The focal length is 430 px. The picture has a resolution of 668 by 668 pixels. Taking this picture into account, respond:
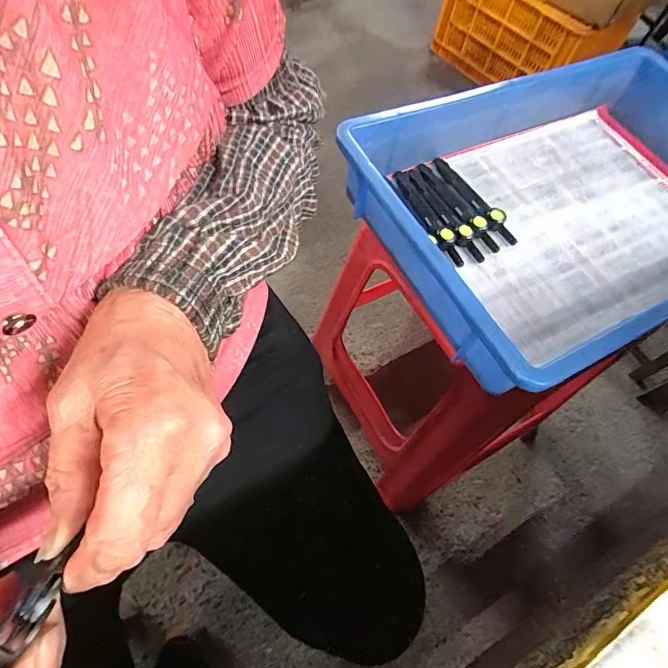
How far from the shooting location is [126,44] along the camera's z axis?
158 mm

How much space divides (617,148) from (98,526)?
68.4 centimetres

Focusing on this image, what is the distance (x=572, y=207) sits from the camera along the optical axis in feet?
1.587

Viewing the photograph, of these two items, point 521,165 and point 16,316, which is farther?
point 521,165

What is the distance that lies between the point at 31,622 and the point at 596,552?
88.0 cm

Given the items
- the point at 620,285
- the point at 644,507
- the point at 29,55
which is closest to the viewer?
the point at 29,55

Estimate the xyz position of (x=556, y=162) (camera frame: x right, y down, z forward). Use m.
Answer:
(0.274, -0.212, 0.531)

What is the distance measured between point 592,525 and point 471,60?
1.536m

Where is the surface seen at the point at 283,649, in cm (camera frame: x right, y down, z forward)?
(-7.7, 47.9, 65.7)

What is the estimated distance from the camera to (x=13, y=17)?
0.421 feet

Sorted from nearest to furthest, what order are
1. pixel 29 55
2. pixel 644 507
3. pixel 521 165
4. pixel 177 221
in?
pixel 29 55
pixel 177 221
pixel 521 165
pixel 644 507

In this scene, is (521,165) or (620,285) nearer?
(620,285)

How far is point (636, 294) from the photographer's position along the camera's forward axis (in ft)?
1.374

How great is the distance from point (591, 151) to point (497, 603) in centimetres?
68.7

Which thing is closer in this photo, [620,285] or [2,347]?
[2,347]

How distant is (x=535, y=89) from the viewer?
543 millimetres

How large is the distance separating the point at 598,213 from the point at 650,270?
0.087m

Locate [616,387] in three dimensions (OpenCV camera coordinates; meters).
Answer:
(0.597, 0.113, 0.923)

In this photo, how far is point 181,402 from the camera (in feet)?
0.495

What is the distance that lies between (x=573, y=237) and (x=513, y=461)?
1.726 ft

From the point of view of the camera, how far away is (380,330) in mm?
931

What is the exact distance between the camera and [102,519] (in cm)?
13.6

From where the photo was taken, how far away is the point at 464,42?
5.151 feet
